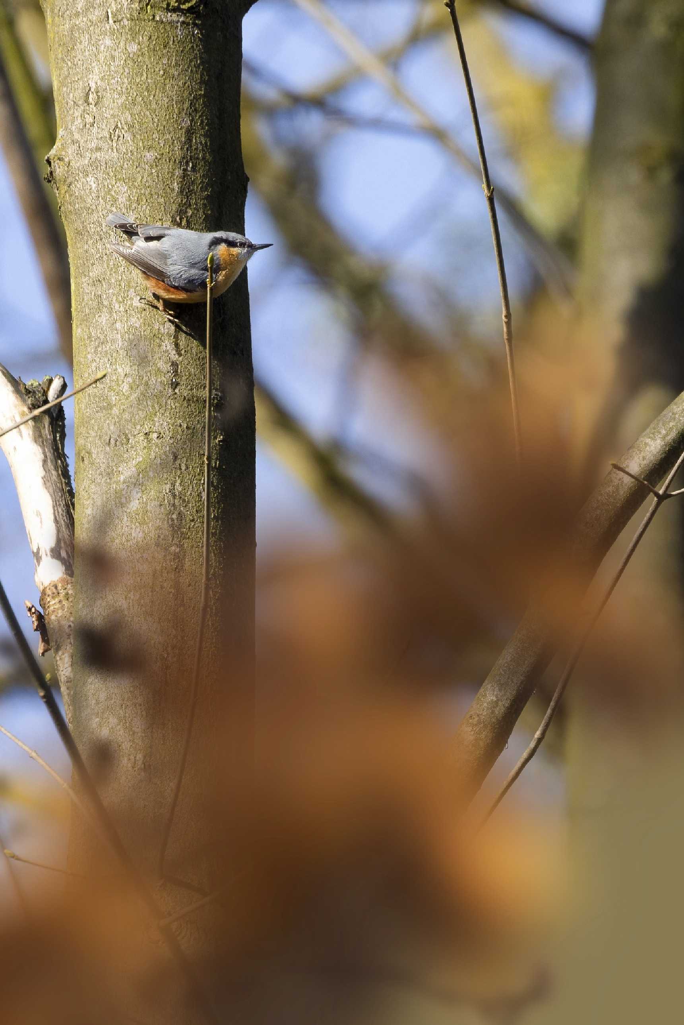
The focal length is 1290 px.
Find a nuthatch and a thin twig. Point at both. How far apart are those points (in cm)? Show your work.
Nuthatch: pixel (183, 258), depth ~ 106.8 cm
Thin twig: pixel (205, 571), depth ~ 99.8 cm
Gap across the image ~ 25.6 cm
Depth gap = 106.8 - 99.8 = 7.0 cm
Straight-line distance = sqrt(gap across the image**2 + depth gap**2) = sqrt(25.6**2 + 7.0**2) = 26.5 cm
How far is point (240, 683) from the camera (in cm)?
108.6
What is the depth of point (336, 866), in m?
1.097
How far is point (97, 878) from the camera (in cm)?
101.2
